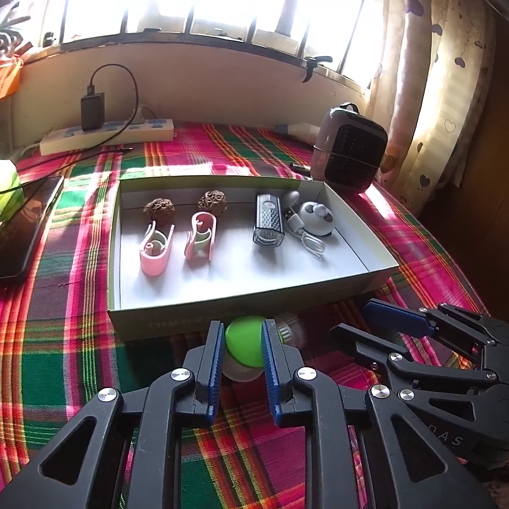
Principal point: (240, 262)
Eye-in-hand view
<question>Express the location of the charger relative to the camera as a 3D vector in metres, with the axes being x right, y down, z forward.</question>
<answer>(-0.254, -0.263, 0.289)</answer>
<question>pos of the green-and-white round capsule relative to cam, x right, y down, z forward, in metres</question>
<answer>(0.001, 0.042, 0.124)</answer>
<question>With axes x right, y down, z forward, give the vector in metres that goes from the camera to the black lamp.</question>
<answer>(0.024, -0.039, 0.212)</answer>
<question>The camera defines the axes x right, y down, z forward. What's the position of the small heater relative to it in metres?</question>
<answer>(0.161, -0.170, 0.304)</answer>
